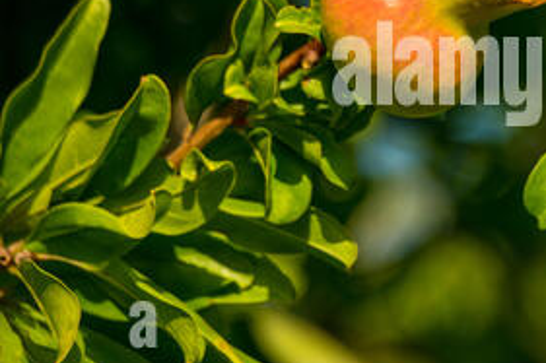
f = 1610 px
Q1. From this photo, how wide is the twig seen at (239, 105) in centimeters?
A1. 0.5 cm

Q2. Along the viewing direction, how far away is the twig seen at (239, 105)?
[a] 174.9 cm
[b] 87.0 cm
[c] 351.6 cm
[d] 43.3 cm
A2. [d] 43.3 cm

